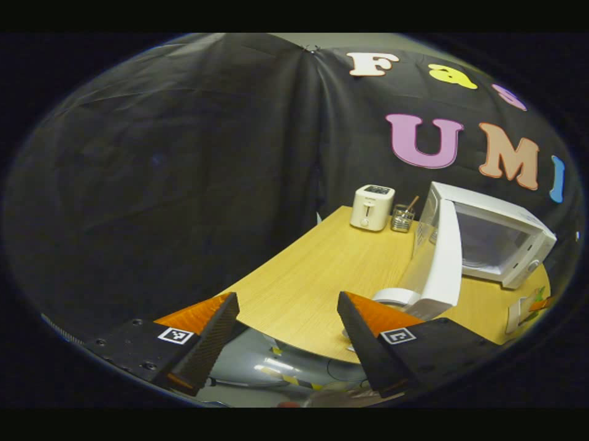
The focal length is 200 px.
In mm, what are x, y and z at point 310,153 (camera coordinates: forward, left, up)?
(793, -68, 326)

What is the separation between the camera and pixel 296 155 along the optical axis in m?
0.74

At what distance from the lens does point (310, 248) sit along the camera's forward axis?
551 millimetres

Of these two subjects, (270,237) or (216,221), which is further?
(270,237)

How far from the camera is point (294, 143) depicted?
716 millimetres

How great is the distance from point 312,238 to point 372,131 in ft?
1.88

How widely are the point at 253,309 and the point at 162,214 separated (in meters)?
0.34

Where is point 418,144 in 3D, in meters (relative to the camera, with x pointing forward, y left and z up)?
(0.618, -0.497, 0.346)

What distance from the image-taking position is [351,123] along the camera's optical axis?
729 mm

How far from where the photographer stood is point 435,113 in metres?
0.50

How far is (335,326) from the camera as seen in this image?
30.0cm

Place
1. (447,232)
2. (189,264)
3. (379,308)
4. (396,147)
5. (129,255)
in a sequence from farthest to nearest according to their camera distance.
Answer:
(396,147) → (189,264) → (129,255) → (447,232) → (379,308)

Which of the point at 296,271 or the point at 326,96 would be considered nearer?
the point at 296,271

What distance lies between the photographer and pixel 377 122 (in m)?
0.68

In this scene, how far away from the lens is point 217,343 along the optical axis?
8.8 cm

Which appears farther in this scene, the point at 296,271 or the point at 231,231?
the point at 231,231

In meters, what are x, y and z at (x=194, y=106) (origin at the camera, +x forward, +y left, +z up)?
(0.384, 0.262, 0.346)

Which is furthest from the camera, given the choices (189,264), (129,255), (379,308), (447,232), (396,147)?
(396,147)

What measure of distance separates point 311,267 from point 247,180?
0.36m

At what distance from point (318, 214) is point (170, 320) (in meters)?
0.93

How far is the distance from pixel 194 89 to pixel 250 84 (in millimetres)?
194

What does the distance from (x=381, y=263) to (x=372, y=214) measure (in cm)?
21.2

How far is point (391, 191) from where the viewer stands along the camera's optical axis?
684mm
